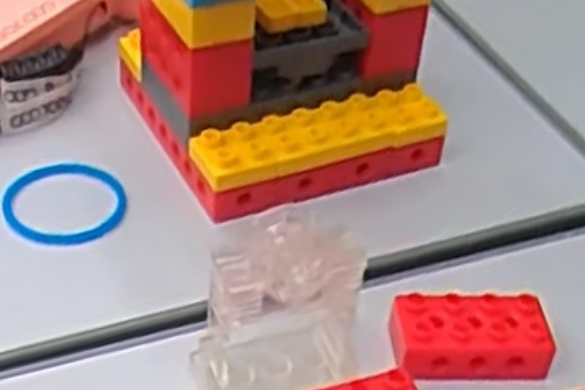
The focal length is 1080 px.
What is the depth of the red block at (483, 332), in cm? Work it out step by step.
Opposite edges: (390, 336), (554, 337)
Actual span ≈ 6.8 cm
Apparent span = √((554 - 390)² + (337 - 336)²) = 164 px
Depth = focal length · actual span / apparent span = 1080 · 6.8 / 164 = 44.8 cm
